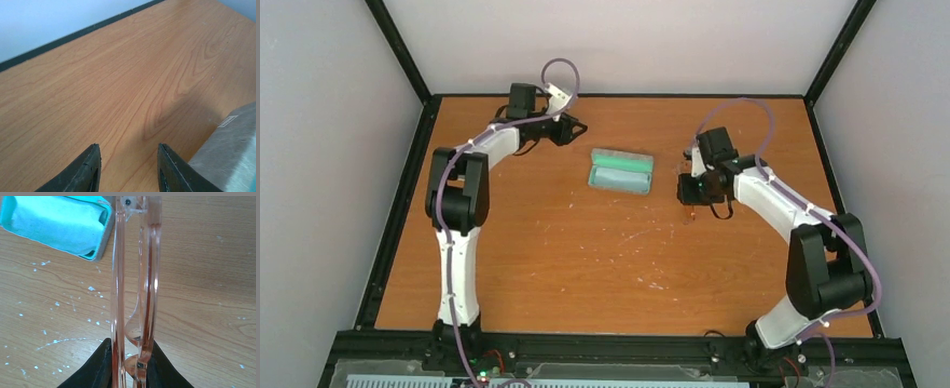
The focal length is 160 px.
**Question:** So how far away from us is the point at <105, 259> in this picture (centimeters)? Answer in a sentence.
**Answer:** The point at <105, 259> has a depth from the camera of 19.0 cm.

**Question:** Which one is farther, camera-wise: the point at <234, 223> or the point at <87, 243>? Answer in a sentence.
**Answer:** Seen from the camera, of the point at <234, 223> and the point at <87, 243> the further one is the point at <87, 243>.

**Question:** How far away does the sunglasses near <136, 276> sit from the point where this was shot (centimeters)? Answer in a sentence.
**Answer:** Judging by eye, the sunglasses near <136, 276> are 18.0 cm from the camera.

**Question:** Can you tell how far the point at <144, 264> is from the camera (centimeters)? Answer in a sentence.
**Answer:** The photo places the point at <144, 264> at a depth of 17.6 cm.

**Question:** Guess how far the point at <177, 314> is from the lens. In centimeters, please. Answer in a sentence.
**Answer:** From the viewpoint of this photo, the point at <177, 314> is 16.9 cm away.

**Question:** What is the distance between the camera and the point at <38, 307> (centimeters)? Answer in a sentence.
**Answer:** The point at <38, 307> appears at a camera distance of 22.1 cm.

